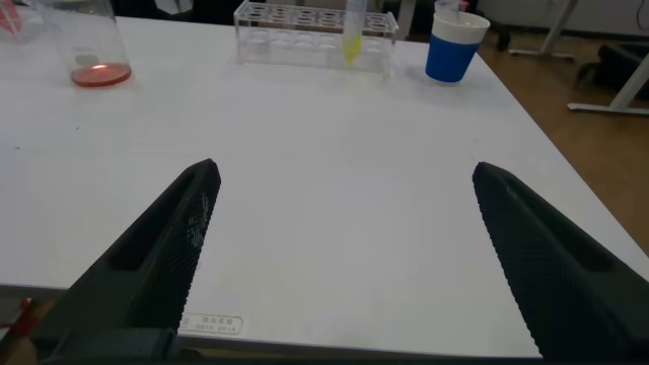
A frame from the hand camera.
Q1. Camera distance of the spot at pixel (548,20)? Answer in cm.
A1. around 314.1cm

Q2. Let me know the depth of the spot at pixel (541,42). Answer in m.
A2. around 3.003m

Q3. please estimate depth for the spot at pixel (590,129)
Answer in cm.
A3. around 189.0cm

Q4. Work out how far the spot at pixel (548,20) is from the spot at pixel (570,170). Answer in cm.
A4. around 370.5cm

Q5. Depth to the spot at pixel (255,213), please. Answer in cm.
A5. around 29.5cm

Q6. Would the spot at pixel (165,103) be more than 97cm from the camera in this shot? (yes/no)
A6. no

